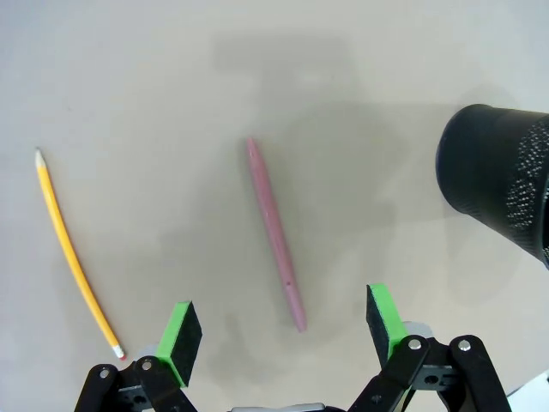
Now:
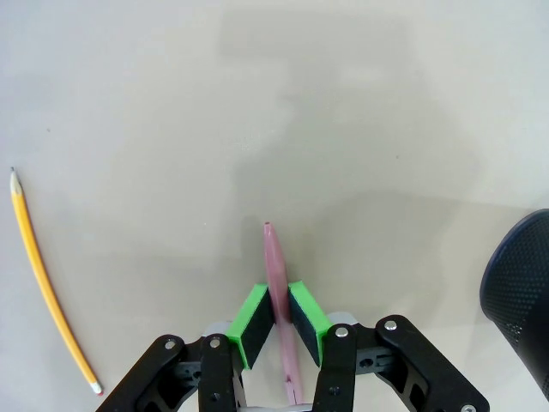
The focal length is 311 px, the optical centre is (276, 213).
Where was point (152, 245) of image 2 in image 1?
[159, 182]
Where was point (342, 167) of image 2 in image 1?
[294, 92]
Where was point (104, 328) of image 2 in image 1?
[123, 277]
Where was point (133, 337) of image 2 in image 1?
[149, 279]
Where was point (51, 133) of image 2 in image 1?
[71, 110]
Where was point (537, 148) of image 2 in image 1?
[451, 57]
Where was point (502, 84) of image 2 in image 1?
[405, 14]
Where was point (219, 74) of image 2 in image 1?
[196, 44]
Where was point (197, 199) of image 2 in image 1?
[191, 135]
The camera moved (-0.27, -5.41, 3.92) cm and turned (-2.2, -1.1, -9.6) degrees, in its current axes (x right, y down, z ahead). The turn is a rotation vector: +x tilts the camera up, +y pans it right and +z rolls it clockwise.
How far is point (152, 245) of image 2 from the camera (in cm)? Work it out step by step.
Match in image 1: (159, 182)
Lens distortion: too large to triangulate
Depth ~ 14.7 cm
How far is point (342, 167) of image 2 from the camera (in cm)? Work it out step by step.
Match in image 1: (294, 92)
Lens distortion: small
Corrected for the turn = (294, 92) rotated by (2.2, 1.1, 9.6) degrees = (322, 83)
Shift in y = 83 - 167 = -84 px
Pixels from centre = 83 - 213 = -130 px
Depth = (focal length * move down - pixels from centre * move ahead) / shift = (311 * (-5.41) - (-130) * 3.92) / (-84) = (-1682.51 - (-509.6)) / (-84) = -1172.91 / (-84) = 14.0 cm
